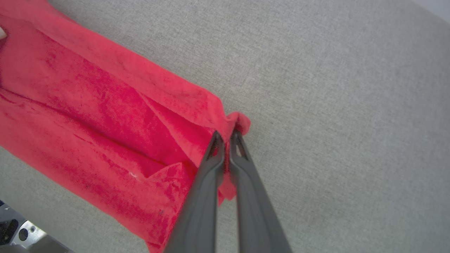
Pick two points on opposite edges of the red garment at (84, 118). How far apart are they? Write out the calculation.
True size ≈ 15.0 cm
Edges: (45, 175), (132, 52)
Apparent size = sqrt((132 - 45)^2 + (175 - 52)^2) = 151 px
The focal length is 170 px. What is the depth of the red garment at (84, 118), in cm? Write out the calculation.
Distance from the camera = focal length * true size / apparent size = 170 * 15.0 / 151 = 16.9 cm
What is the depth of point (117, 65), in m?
0.170
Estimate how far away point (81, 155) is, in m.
0.165
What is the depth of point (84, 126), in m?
0.166
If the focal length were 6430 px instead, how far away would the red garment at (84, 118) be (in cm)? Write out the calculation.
Distance from the camera = focal length * true size / apparent size = 6430 * 15.0 / 151 = 638.7 cm
